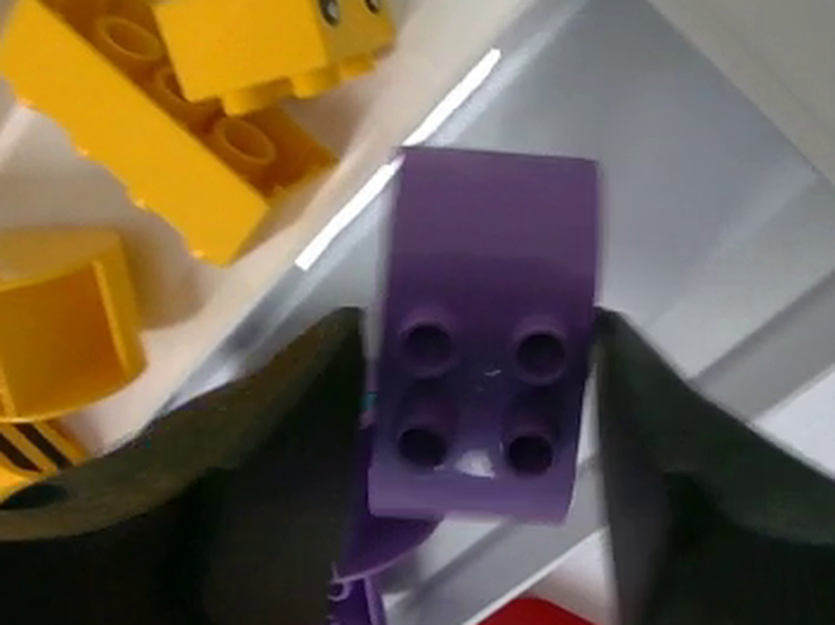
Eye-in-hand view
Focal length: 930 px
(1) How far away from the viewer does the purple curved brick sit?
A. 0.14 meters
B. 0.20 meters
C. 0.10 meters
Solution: A. 0.14 meters
